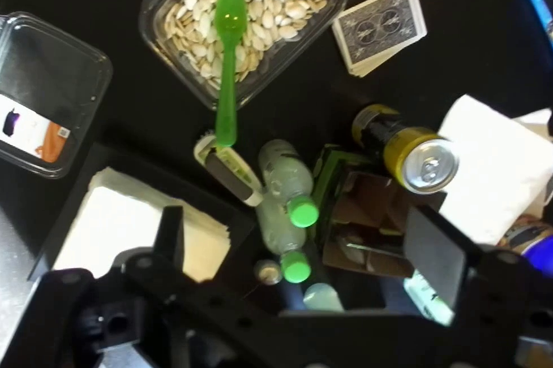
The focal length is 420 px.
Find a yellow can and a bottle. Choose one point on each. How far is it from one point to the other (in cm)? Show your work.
Yellow can: pixel (416, 153), depth ≈ 38.5 cm
Bottle: pixel (286, 173), depth ≈ 43.5 cm
Difference in the image plane ≈ 11.5 cm
Depth difference = 43.5 − 38.5 = 5.0 cm
Distance = √(difference in the image plane² + depth difference²) = √(11.5² + 5.0²) = 12.5 cm
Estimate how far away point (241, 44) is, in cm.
44.1
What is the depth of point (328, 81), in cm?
50.1
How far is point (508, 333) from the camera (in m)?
0.081
